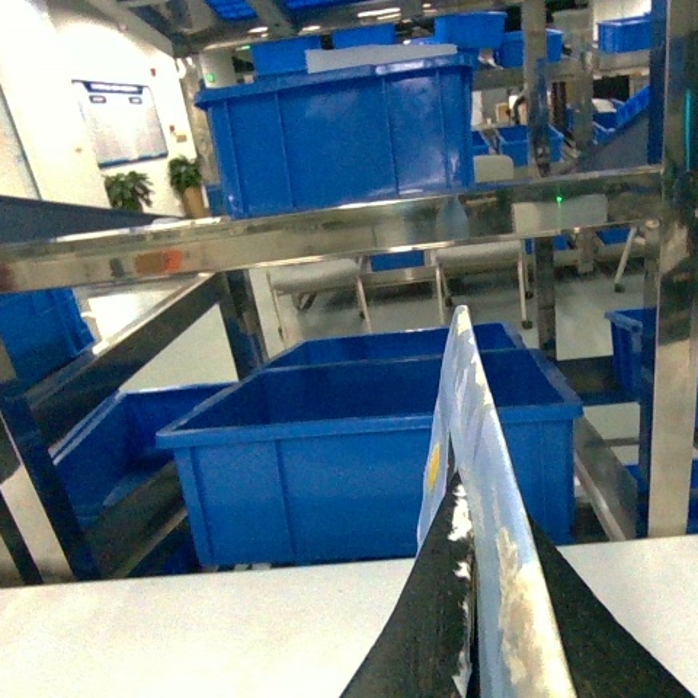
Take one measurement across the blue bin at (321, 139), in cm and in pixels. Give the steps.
Real size: about 32.6 cm
Endpoints: (216, 153), (469, 121)
Size in pixels = sqrt((469 - 216)^2 + (153 - 121)^2) = 255 px
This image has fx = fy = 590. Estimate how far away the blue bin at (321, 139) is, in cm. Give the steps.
Depth = focal length * real size / size in pixels = 590 * 32.6 / 255 = 75.4 cm
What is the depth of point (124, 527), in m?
0.798
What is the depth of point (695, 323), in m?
0.492
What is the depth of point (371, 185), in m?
0.749
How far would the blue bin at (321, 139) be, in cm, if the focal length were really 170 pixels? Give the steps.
Depth = focal length * real size / size in pixels = 170 * 32.6 / 255 = 21.7 cm
